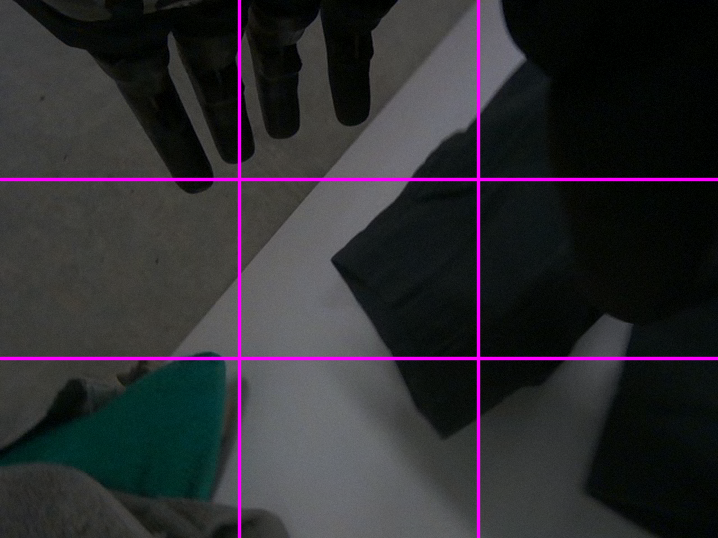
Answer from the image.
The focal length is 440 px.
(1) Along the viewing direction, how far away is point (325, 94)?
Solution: 26.1 in
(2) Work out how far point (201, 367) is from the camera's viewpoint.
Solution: 14.0 in
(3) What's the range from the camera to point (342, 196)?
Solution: 22.3 in
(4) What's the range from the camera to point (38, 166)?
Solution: 20.5 in
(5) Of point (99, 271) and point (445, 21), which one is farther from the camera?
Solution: point (445, 21)
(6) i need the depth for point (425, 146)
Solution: 19.0 in
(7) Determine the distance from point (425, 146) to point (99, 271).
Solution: 17.5 in
